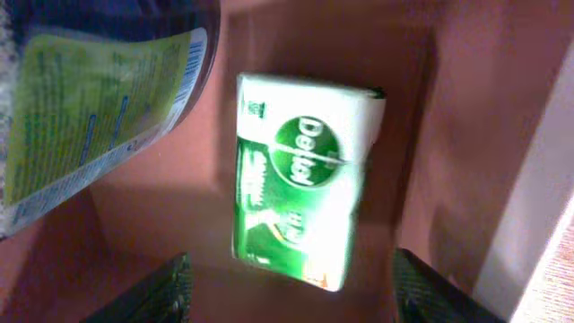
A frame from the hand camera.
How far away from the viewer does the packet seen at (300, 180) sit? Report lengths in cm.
~12.2 cm
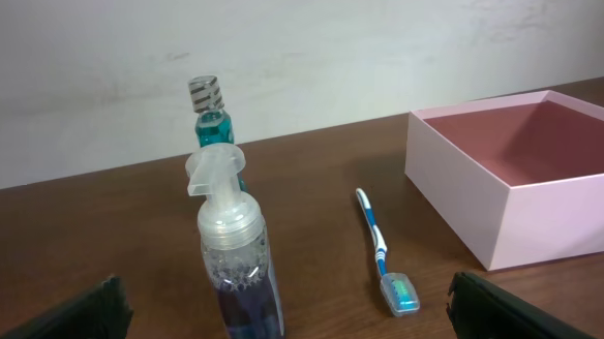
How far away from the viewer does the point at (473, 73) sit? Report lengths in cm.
~67.2 cm
